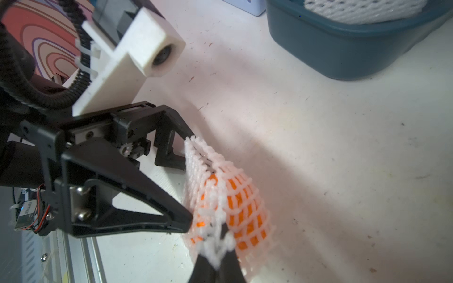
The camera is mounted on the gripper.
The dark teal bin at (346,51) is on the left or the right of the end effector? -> Right.
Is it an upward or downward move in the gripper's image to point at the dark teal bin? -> Up.
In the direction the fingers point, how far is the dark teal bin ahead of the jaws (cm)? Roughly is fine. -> 8cm.
